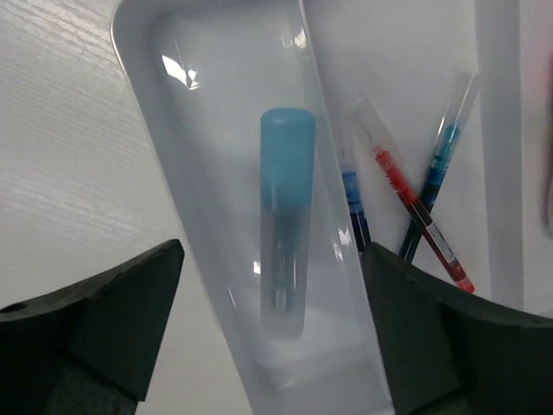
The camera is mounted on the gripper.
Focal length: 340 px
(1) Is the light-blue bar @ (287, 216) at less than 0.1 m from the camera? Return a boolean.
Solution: false
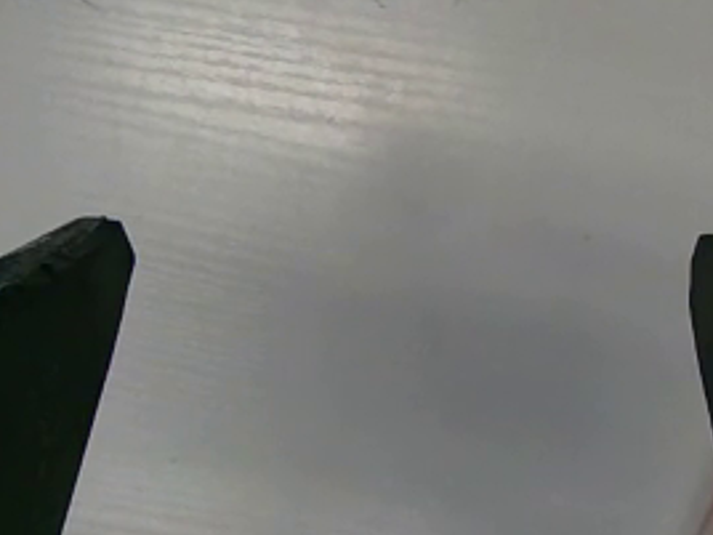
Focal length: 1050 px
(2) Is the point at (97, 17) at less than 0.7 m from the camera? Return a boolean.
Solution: true
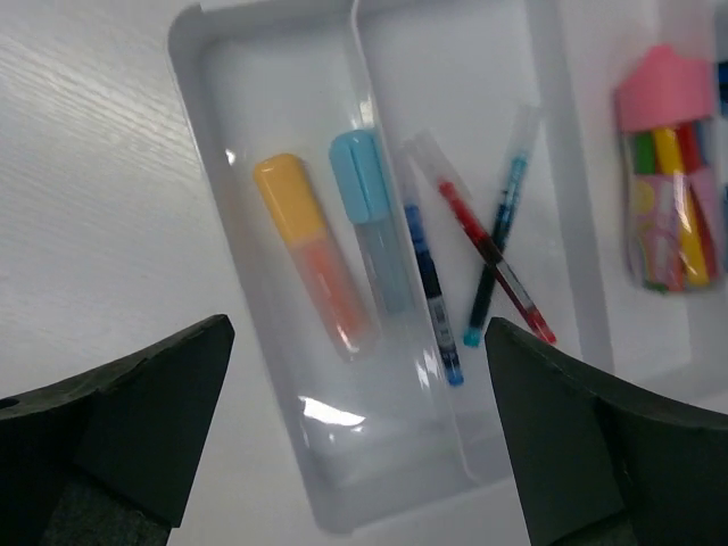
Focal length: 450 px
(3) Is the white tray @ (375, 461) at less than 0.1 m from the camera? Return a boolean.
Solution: false
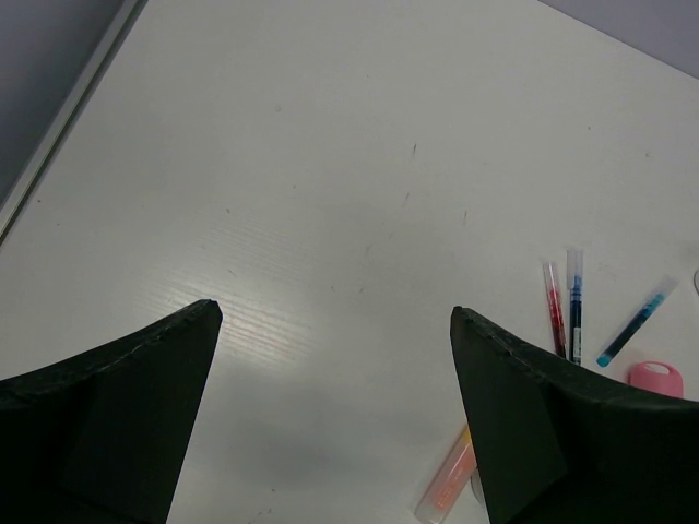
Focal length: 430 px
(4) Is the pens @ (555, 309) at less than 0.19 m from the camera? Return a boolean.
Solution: false
